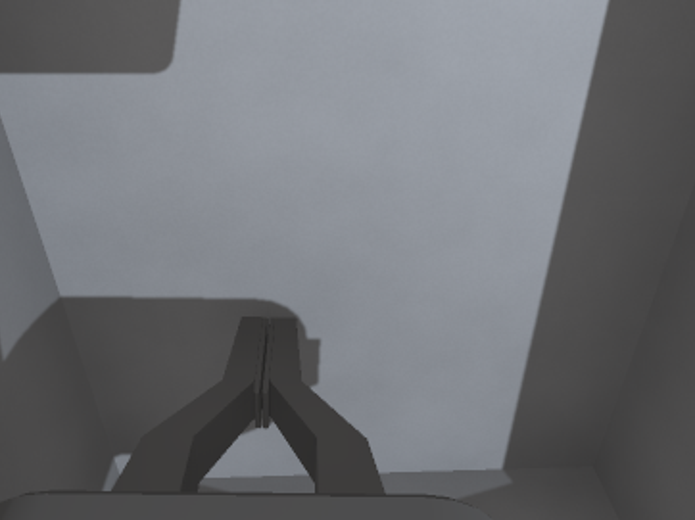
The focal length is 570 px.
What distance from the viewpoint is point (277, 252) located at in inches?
5.97

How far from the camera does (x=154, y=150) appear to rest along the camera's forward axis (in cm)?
13.3

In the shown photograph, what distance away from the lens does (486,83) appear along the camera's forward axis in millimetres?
128

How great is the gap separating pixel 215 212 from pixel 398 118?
5.2 cm

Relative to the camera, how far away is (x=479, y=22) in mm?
120

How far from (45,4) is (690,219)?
16.1 cm

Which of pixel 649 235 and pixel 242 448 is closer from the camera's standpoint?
pixel 649 235

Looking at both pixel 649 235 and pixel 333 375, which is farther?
pixel 333 375

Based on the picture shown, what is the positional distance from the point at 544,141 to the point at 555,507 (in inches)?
5.08

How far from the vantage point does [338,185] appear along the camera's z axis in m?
0.14

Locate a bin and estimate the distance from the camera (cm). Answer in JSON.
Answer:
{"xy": [340, 160], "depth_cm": 13.7}

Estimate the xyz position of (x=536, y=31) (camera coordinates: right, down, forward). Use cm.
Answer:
(4.1, -5.0, 12.2)

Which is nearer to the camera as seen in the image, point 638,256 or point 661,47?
point 661,47

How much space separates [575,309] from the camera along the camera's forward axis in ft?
0.56

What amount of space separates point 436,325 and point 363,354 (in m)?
0.02

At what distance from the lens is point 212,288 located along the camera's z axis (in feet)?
0.52

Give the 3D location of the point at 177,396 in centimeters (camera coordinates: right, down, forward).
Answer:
(-5.4, 4.3, 18.1)

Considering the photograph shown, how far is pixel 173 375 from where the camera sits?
176 mm
